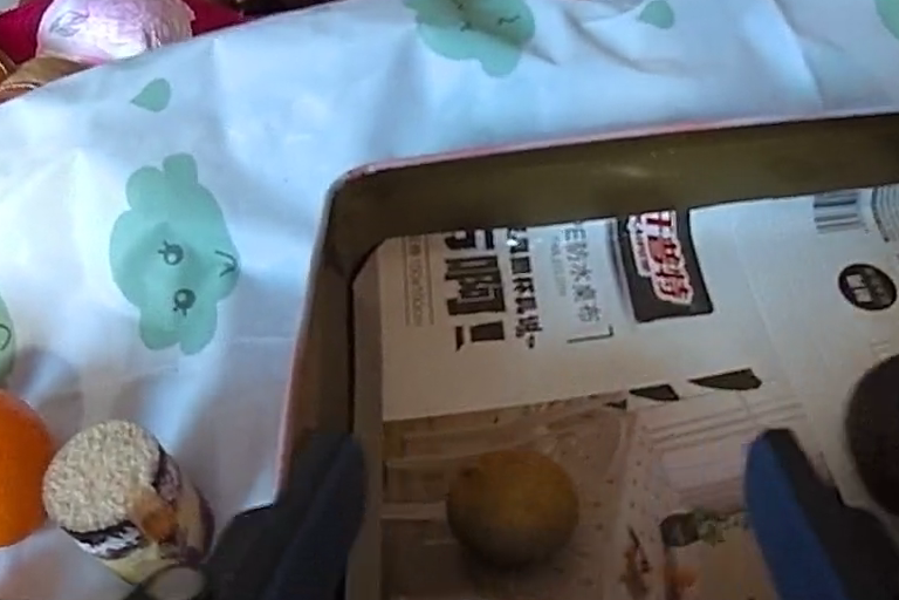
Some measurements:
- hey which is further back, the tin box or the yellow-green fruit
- Between the tin box and the yellow-green fruit, the one lying at greater depth is the tin box.
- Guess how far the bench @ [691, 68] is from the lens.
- The camera's distance to the bench comes out to 0.223 m.
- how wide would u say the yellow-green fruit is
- The yellow-green fruit has a width of 0.028 m.
